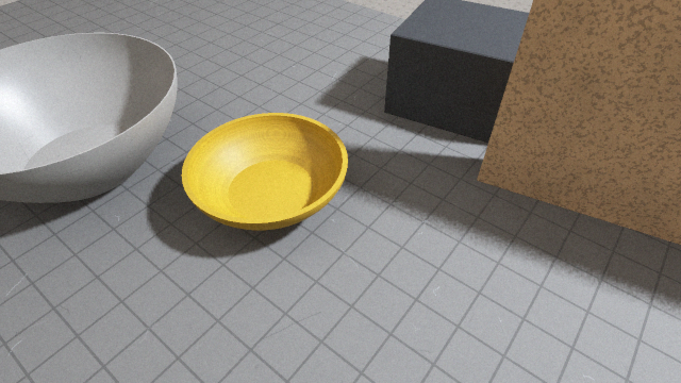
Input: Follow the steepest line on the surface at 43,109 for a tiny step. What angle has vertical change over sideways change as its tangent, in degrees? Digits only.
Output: 50
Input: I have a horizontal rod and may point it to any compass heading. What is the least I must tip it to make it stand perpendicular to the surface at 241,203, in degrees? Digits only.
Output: 90
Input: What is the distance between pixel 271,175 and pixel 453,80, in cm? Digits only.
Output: 15.1
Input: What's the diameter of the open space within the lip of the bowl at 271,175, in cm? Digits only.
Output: 9.9
